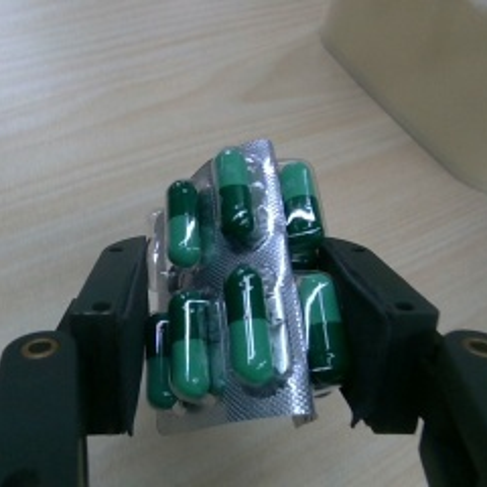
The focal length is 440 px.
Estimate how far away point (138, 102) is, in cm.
20.5
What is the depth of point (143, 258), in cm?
9.6
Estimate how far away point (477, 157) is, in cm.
19.2
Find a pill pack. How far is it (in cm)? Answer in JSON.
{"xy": [244, 305], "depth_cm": 8.3}
